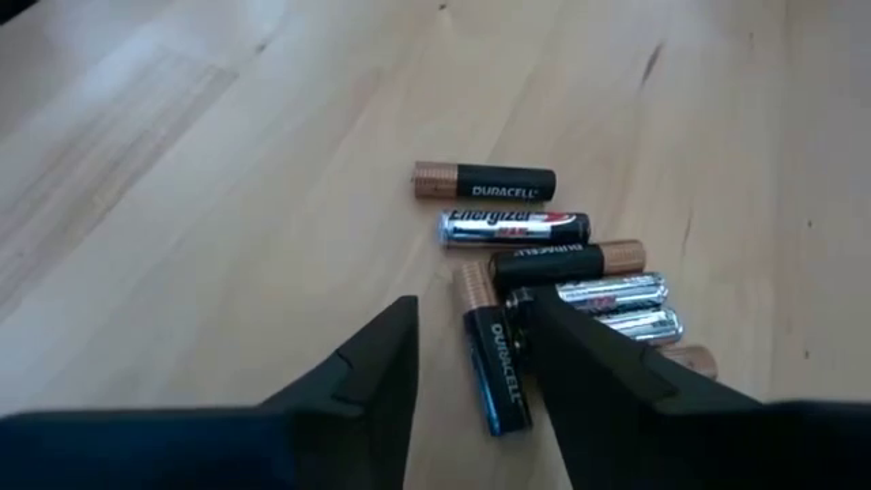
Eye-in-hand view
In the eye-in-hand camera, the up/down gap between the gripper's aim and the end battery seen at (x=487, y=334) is 0.3cm down.
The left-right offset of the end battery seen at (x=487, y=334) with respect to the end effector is 0.3cm right.
